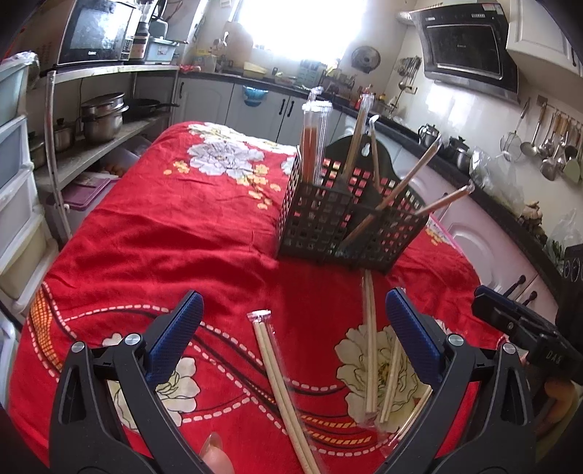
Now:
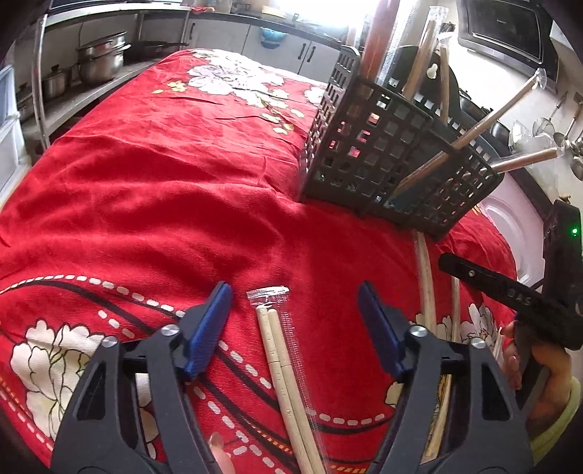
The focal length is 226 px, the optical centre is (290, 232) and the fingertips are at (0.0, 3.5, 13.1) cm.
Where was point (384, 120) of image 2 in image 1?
[322, 204]
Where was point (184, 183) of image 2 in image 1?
[204, 251]
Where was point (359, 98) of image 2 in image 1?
[304, 194]
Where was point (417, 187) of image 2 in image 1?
[357, 239]
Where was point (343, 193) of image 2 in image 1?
[305, 251]
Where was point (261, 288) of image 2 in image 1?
[254, 311]
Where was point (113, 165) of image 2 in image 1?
[152, 237]
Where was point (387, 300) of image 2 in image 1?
[335, 316]
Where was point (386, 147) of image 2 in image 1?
[327, 219]
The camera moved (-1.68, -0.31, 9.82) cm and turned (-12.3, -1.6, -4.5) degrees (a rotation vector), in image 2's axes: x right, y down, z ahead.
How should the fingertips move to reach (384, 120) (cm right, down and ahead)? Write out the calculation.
Match in image 1: (322, 204)
Lens distortion: too large to triangulate
Depth by eye: about 12.3 cm
Right of the camera: about 6.1 cm
Down from the camera: about -7.2 cm
From the fingertips = (right, down, depth) - fingertips = (6.1, -7.2, 12.3) - (0.0, 3.5, 13.1) = (6.1, -10.7, -0.8) cm
Between the fingers? no
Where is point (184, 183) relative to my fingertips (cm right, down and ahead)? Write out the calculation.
Match in image 1: (204, 251)
Lens distortion: too large to triangulate
Depth by eye: about 13.6 cm
Right of the camera: about -7.1 cm
Down from the camera: about -3.3 cm
From the fingertips = (right, down, depth) - fingertips = (-7.1, -3.3, 13.6) - (0.0, 3.5, 13.1) = (-7.1, -6.8, 0.5) cm
Between the fingers? no
